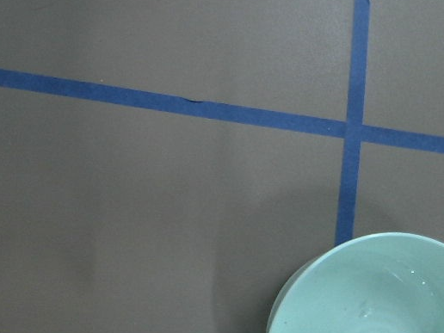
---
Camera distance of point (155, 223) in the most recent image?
about 220 mm
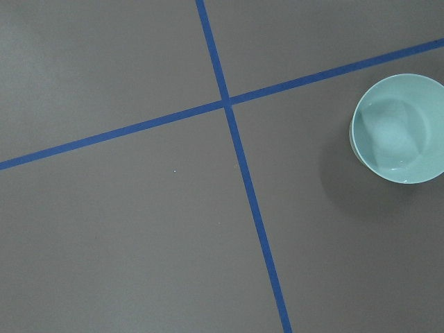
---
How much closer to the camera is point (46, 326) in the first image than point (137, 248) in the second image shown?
211 mm
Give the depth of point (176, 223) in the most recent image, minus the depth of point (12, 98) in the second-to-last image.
196 mm
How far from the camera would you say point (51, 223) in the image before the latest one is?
about 214 mm
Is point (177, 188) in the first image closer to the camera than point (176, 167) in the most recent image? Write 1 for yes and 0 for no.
1
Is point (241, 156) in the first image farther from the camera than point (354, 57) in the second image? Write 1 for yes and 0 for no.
0
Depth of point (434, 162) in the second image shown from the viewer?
about 377 mm
